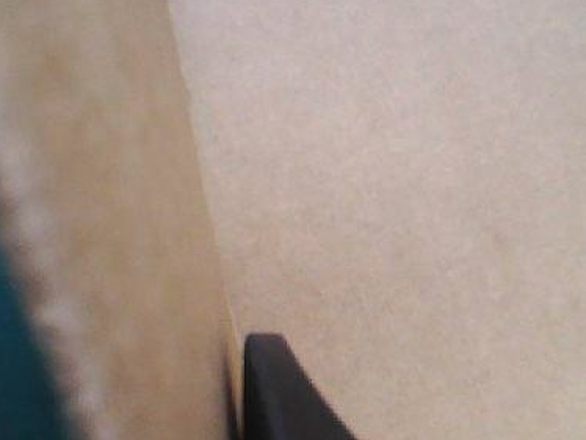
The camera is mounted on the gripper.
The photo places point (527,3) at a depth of 7 in.
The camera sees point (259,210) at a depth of 7 in.
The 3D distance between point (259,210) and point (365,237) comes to 1 in.
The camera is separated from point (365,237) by 7 in.
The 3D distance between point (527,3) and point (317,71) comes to 2 in.
